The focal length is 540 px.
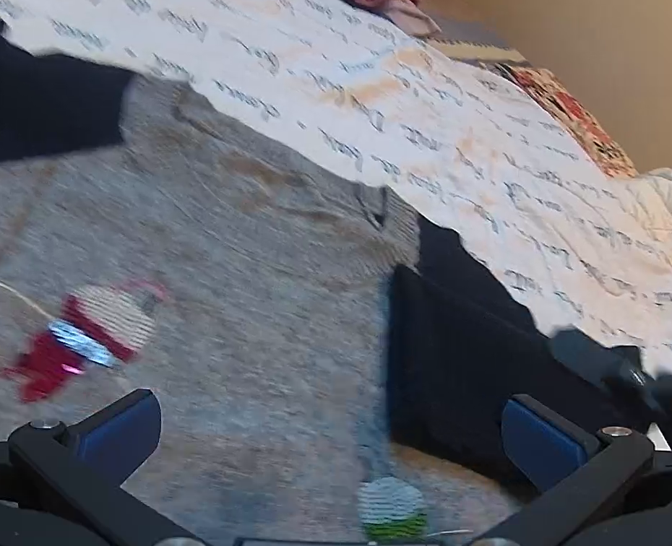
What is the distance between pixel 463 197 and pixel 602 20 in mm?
1674

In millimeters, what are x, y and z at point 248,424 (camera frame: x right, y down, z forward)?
(-34, 58, 201)

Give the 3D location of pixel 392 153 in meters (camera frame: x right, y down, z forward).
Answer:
(0.044, -0.094, 0.417)

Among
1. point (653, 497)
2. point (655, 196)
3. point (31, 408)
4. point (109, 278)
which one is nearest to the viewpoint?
point (653, 497)

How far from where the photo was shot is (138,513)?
6.9 centimetres

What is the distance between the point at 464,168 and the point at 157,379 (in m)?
0.363

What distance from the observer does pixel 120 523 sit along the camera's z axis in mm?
65

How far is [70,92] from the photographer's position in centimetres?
24.3

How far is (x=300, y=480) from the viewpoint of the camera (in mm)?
198

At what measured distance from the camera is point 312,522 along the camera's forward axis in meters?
0.189

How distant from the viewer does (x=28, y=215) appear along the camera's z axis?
0.193 meters

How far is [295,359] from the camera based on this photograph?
0.235m

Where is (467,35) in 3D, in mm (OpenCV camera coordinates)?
(314, -565, 1168)

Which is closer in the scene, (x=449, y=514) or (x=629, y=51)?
(x=449, y=514)

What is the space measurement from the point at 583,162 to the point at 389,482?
0.562 metres

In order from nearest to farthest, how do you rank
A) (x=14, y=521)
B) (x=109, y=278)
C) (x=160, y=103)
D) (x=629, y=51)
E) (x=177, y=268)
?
(x=14, y=521) → (x=109, y=278) → (x=177, y=268) → (x=160, y=103) → (x=629, y=51)

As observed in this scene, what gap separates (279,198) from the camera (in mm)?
297

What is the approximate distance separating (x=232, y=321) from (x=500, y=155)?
40.8 centimetres

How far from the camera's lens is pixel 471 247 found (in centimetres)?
39.8

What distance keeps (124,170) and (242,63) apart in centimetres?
16.3

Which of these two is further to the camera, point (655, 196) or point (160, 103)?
point (655, 196)

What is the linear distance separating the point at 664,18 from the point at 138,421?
81.34 inches

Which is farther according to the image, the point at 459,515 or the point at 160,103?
the point at 160,103
